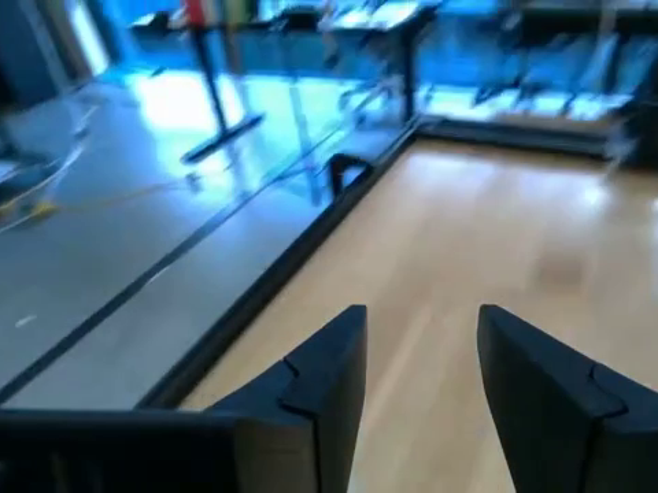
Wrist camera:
Tell me the distance from the camera to the spot at pixel x=558, y=197.
Answer:
Approx. 56.3 centimetres.
camera to the spot at pixel x=252, y=85 distance pls
Answer:
Approx. 400.4 centimetres.
Tell me the distance from the camera to the spot at pixel x=472, y=267.
Answer:
Approx. 47.5 centimetres.
Distance from camera: which is greater, the spot at pixel x=192, y=145 or the spot at pixel x=73, y=45?
Answer:
The spot at pixel x=73, y=45.
From where this photo was taken, how far away is the spot at pixel x=402, y=292?
Answer:
Approx. 46.0 centimetres.
Looking at this photo, what's the depth of the spot at pixel x=110, y=451?
Answer:
Approx. 3.7 centimetres.
How far from the spot at pixel x=73, y=45 is the spot at pixel x=558, y=197?
Answer:
Approx. 458.8 centimetres.
